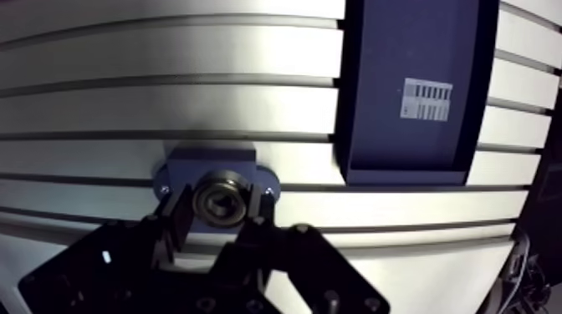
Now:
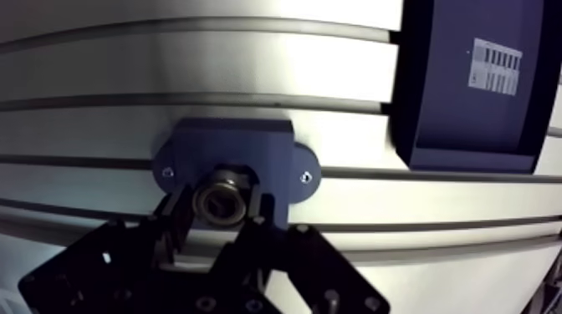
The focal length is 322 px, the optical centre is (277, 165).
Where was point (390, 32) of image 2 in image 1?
[333, 79]
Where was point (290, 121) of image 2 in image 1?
[255, 150]
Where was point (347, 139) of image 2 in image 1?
[300, 162]
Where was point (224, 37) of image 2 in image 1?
[203, 88]
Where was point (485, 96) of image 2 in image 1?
[417, 124]
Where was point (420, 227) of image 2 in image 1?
[368, 230]
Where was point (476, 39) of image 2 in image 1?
[406, 79]
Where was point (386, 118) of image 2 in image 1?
[332, 145]
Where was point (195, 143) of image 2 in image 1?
[184, 169]
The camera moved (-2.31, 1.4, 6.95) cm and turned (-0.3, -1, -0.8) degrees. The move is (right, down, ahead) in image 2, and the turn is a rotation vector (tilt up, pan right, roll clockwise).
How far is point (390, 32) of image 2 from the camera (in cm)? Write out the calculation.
In image 1: (333, 79)
Lens distortion: too large to triangulate
Estimated depth ~ 19.5 cm
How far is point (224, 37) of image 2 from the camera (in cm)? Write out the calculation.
In image 1: (203, 88)
Lens distortion: too large to triangulate
Estimated depth ~ 18.7 cm
